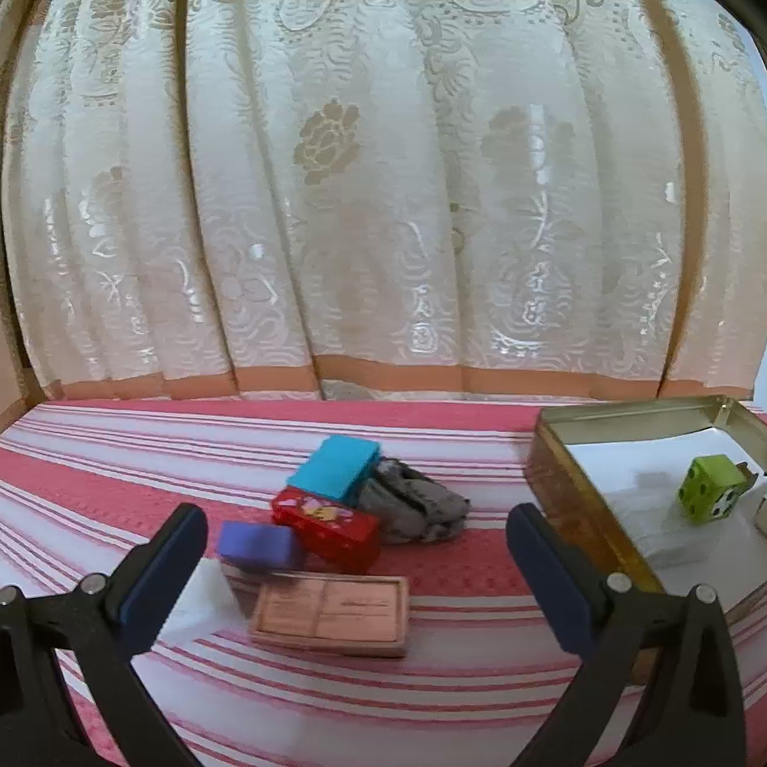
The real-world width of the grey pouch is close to 45 mm.
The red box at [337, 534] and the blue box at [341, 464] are 59 mm apart.
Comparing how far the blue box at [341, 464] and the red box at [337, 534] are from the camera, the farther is the blue box.
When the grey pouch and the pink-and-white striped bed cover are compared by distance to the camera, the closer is the grey pouch.
